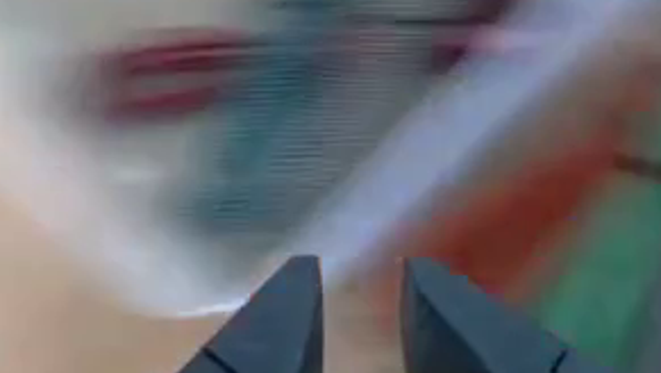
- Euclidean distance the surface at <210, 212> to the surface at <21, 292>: 7.8cm
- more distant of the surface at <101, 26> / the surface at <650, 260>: the surface at <101, 26>
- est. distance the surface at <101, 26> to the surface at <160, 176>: 6.9cm
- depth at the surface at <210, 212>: 25.6cm
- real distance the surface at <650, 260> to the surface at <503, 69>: 7.6cm
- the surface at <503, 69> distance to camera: 24.7cm
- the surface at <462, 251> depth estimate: 23.5cm
